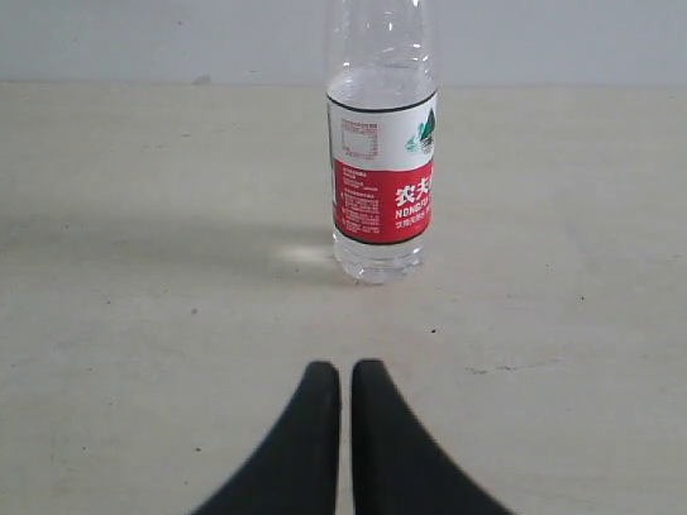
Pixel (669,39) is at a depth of 61.6 cm.
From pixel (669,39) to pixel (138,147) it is 52.8 cm.
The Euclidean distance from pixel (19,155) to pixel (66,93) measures 14.2 cm.
